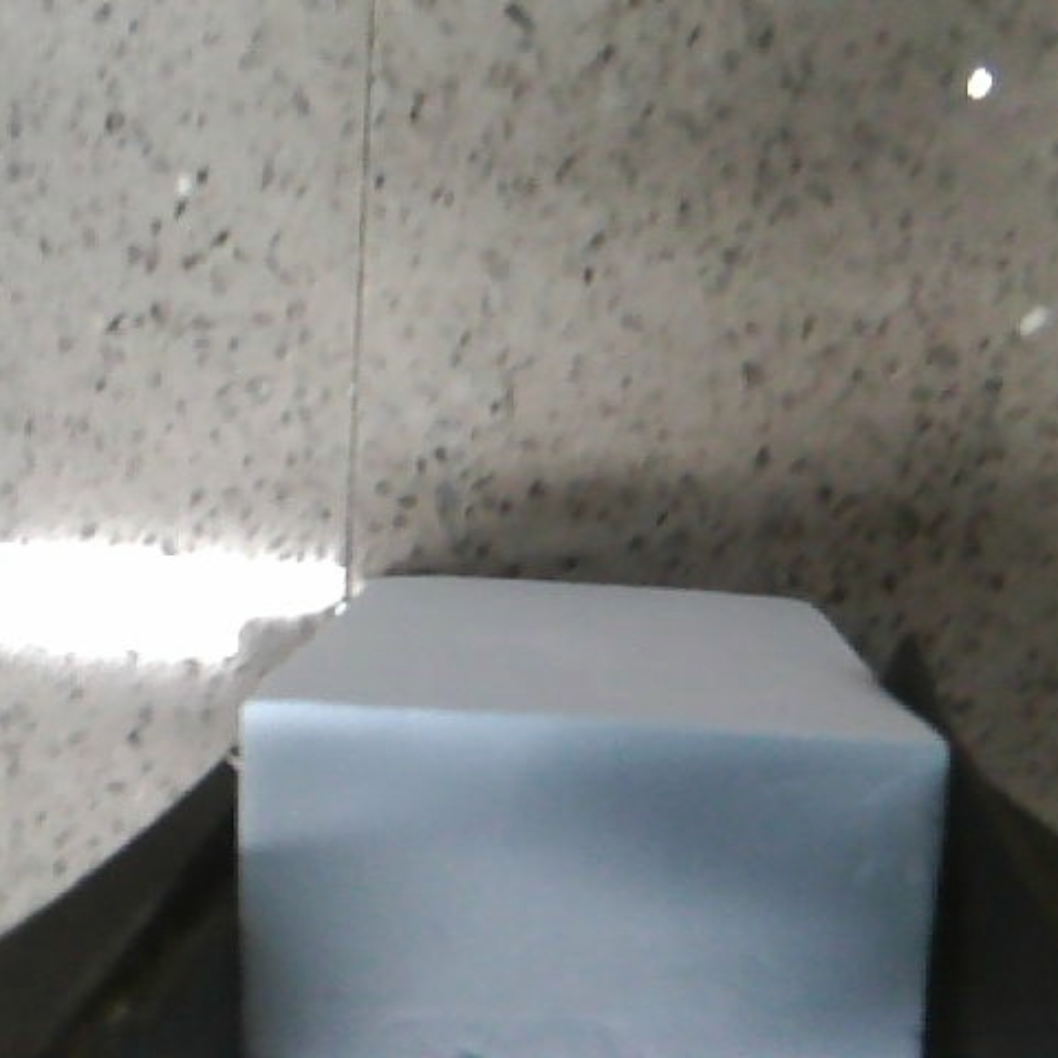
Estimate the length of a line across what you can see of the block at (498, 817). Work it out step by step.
Real size ≈ 5.8 cm
Opposite edges: (239, 817), (944, 817)
Size in the image = 944 − 239 = 705 px
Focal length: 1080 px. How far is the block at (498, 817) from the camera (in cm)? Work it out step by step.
Distance = focal length × real size ÷ size in the image = 1080 × 5.8 ÷ 705 = 8.9 cm
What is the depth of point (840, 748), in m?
0.09
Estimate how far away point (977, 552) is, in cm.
14.7
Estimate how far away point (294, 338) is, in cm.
14.5
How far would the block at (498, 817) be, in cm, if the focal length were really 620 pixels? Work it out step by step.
Distance = focal length × real size ÷ size in the image = 620 × 5.8 ÷ 705 = 5.1 cm
